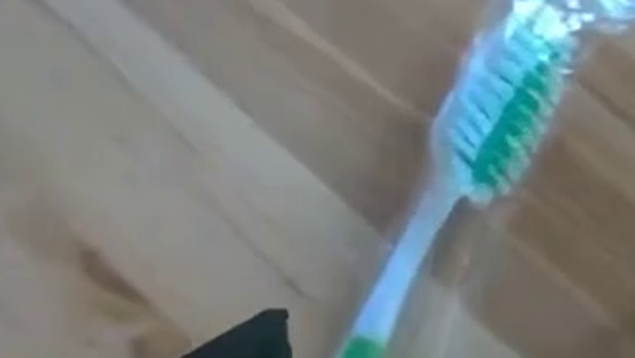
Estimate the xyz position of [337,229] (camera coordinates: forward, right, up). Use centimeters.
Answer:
(12.1, 0.4, -1.0)

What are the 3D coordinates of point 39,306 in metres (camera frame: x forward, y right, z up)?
(0.146, -0.060, -0.028)

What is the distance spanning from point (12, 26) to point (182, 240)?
0.055 m

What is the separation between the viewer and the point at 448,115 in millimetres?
110

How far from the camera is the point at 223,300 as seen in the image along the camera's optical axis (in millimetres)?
131

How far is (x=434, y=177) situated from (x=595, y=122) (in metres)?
0.030

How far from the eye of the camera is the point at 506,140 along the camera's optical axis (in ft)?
0.346

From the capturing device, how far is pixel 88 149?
13.6cm

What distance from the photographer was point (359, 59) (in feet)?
0.379

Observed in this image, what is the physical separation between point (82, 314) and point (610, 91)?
4.59 inches

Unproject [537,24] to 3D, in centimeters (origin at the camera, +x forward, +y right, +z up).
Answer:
(10.4, 3.8, 2.7)

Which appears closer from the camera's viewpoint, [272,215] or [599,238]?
[599,238]

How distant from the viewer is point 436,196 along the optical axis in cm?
11.3

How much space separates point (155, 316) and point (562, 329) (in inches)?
3.27

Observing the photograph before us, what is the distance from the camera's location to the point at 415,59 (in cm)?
11.2

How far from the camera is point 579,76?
10.3 centimetres

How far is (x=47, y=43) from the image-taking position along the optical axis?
0.136 metres

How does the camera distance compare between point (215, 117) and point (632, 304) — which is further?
point (215, 117)

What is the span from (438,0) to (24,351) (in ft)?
0.385
